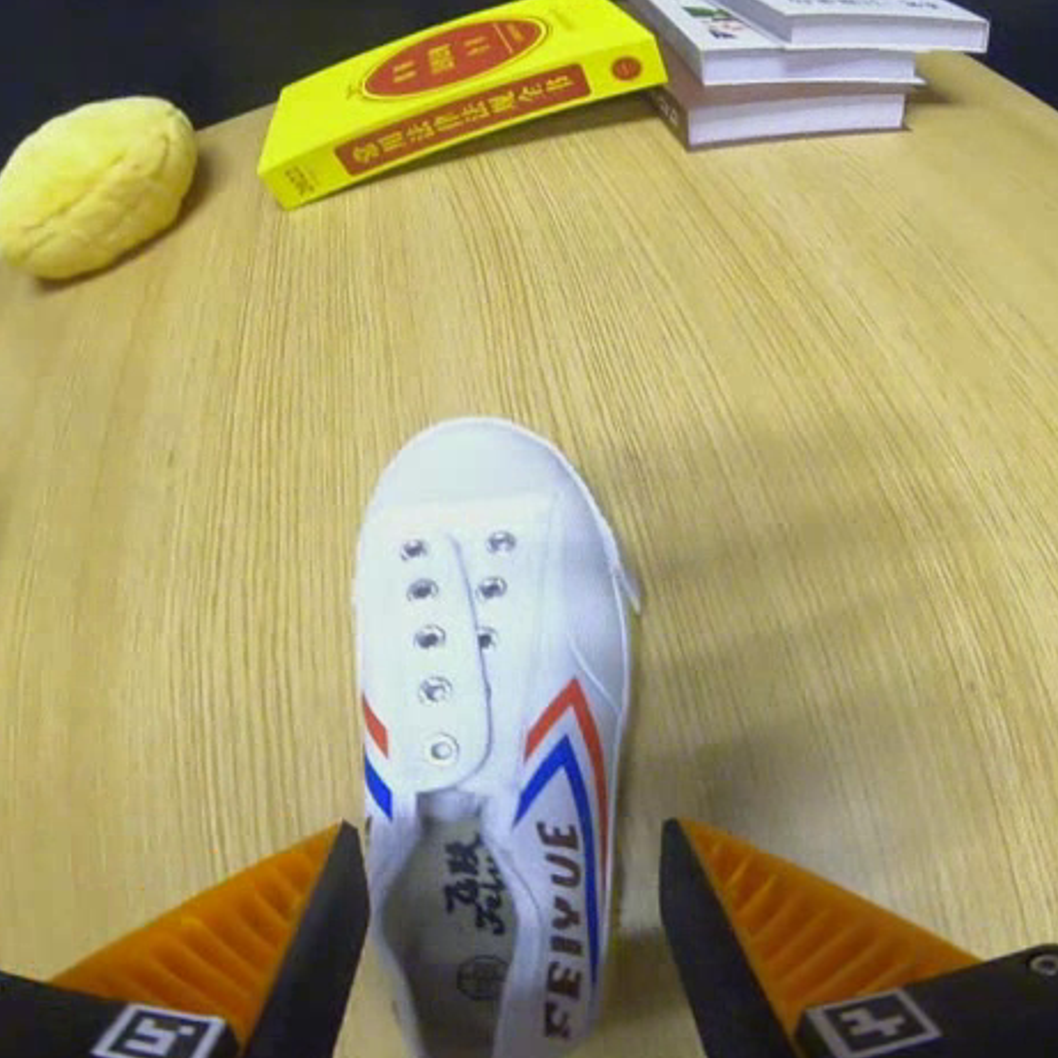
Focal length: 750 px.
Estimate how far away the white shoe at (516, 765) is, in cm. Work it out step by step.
Real span ≈ 6.8 cm
Edge pixels: (363, 765), (620, 765)
Span in the image = 620 - 363 = 257 px
Depth = focal length * real span / span in the image = 750 * 6.8 / 257 = 19.8 cm
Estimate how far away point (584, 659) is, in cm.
20.3
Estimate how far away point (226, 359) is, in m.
0.373
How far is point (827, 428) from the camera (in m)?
0.277
